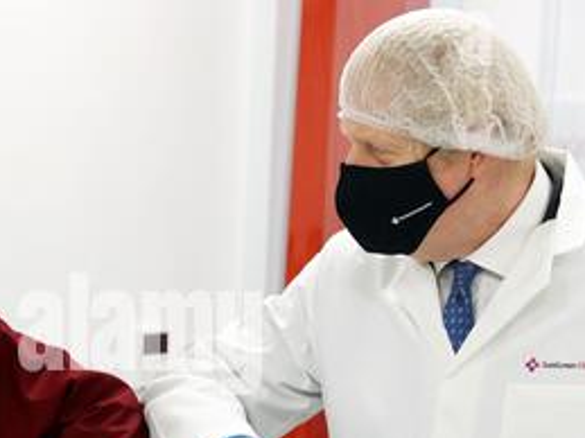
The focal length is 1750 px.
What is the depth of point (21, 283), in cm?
233.4
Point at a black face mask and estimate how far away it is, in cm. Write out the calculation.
Location: (391, 206)
Endpoints: (337, 208), (470, 186)
Apparent span = sqrt((470 - 337)^2 + (208 - 186)^2) = 135 px
Actual span: about 13.8 cm
Depth = focal length * actual span / apparent span = 1750 * 13.8 / 135 = 178.9 cm
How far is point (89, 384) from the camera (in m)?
1.873
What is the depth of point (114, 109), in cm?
237.4
